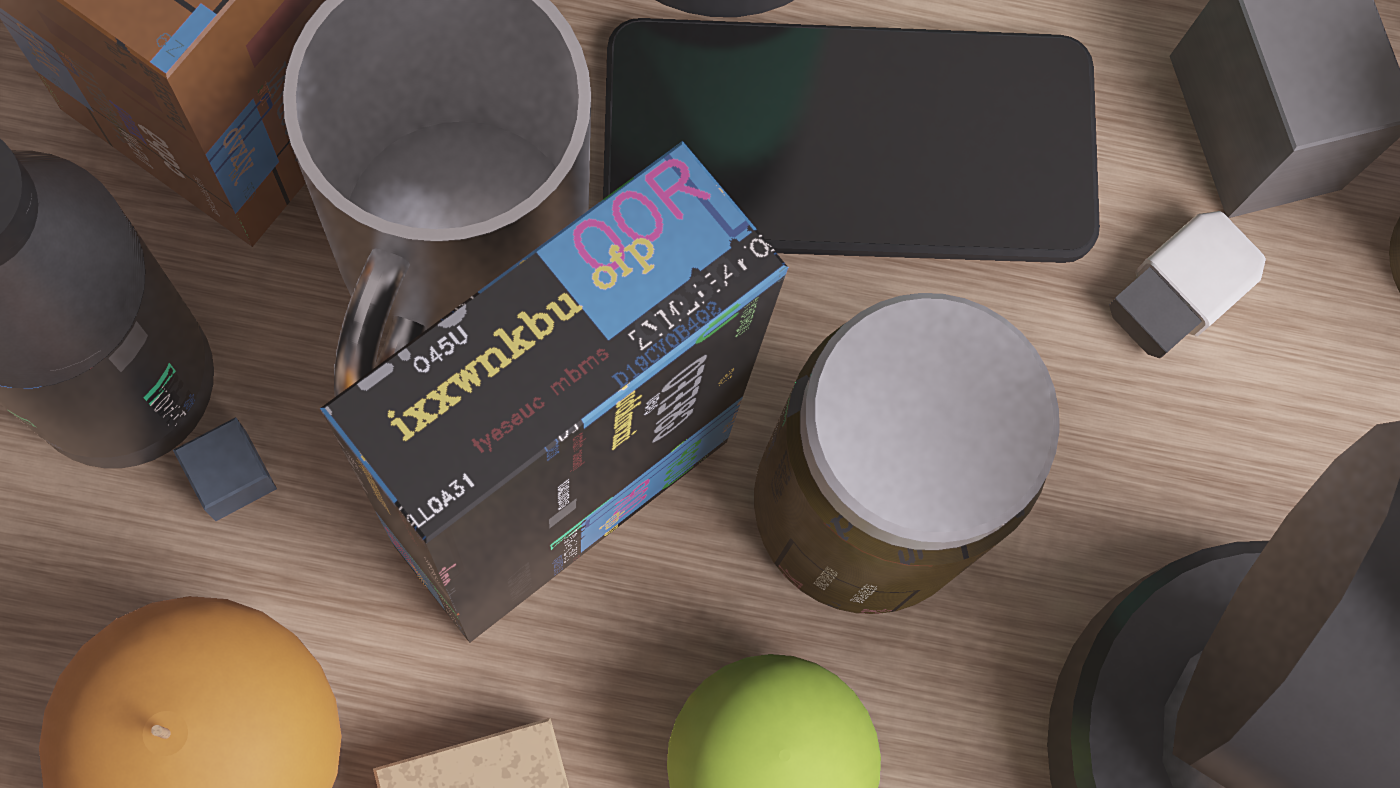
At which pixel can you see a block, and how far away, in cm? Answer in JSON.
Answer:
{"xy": [224, 469], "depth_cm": 53.9}

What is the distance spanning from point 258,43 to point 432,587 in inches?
5.74

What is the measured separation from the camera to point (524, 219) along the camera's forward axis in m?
0.47

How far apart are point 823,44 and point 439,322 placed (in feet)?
0.77

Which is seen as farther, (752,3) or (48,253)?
(752,3)

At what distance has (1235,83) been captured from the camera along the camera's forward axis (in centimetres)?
56.6

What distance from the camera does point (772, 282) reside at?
0.41 meters

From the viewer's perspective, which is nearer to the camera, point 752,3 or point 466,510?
point 466,510

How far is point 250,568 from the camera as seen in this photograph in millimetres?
552

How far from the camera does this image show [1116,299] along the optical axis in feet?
1.88

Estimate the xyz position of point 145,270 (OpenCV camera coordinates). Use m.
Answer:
(-0.135, -0.030, 0.474)

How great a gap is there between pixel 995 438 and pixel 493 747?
16.3 cm

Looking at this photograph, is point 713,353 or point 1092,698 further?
point 1092,698

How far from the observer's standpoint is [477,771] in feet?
1.70

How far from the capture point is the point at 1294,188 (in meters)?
0.58

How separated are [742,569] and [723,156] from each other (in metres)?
0.12

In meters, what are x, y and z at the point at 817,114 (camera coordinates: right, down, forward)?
(0.035, -0.084, 0.587)

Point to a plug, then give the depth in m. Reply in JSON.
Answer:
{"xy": [1188, 283], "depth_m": 0.573}

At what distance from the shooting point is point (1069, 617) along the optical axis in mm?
564
